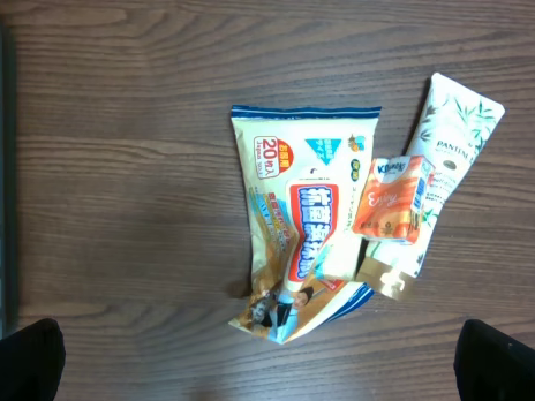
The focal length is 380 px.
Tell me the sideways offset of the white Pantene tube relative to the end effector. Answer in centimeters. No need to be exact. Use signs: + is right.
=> +19
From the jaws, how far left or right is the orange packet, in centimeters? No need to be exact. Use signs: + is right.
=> +12
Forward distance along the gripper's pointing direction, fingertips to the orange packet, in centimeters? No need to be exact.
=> 22
